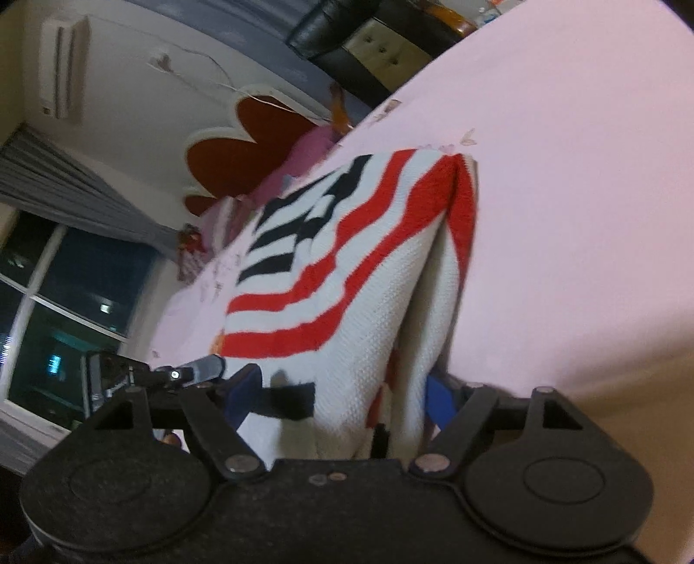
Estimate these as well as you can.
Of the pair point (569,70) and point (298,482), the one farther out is point (569,70).
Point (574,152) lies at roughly 9 centimetres from the camera.
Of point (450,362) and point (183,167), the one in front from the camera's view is point (450,362).
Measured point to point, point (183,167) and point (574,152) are 239 centimetres apart.
